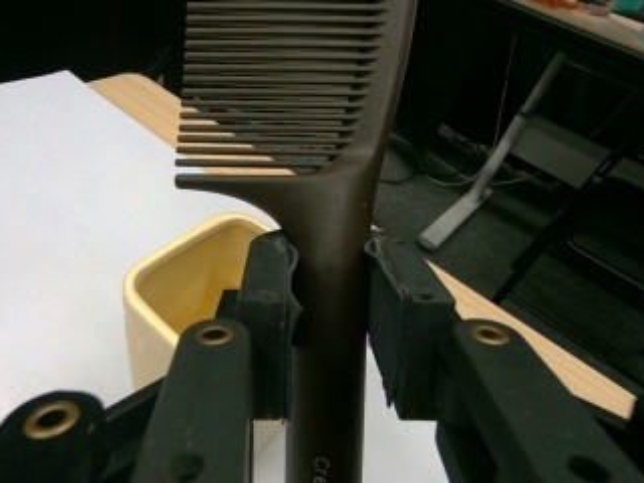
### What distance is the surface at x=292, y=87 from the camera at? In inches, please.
approximately 3.7 in

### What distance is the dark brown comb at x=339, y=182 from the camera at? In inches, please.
approximately 3.7 in

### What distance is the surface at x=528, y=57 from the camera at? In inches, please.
approximately 58.1 in

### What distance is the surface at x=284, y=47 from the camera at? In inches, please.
approximately 3.7 in

